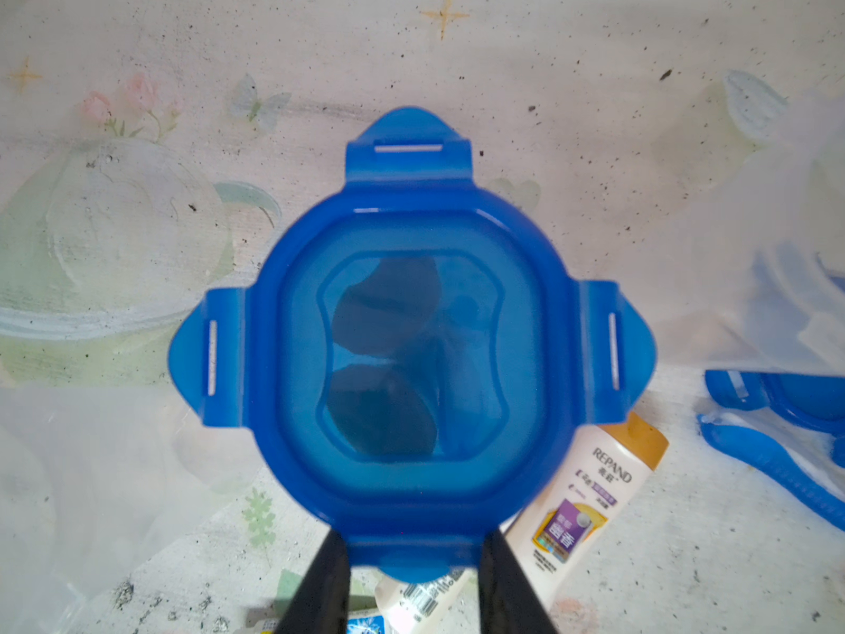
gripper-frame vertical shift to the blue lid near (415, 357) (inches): up by 1.6
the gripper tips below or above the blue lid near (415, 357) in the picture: below
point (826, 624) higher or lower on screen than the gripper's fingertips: lower
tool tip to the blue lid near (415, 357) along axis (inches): 0.6
